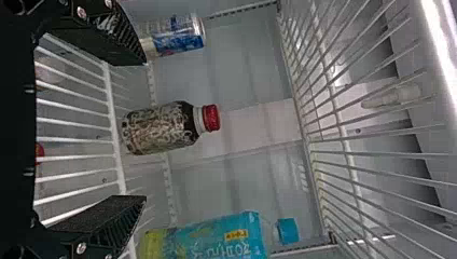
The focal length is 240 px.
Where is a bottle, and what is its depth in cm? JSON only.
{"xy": [162, 127], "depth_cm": 30.4}
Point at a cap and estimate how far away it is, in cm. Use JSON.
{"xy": [211, 119], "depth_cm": 31.4}
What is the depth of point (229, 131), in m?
0.464
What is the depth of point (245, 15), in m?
0.471
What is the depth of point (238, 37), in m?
0.488
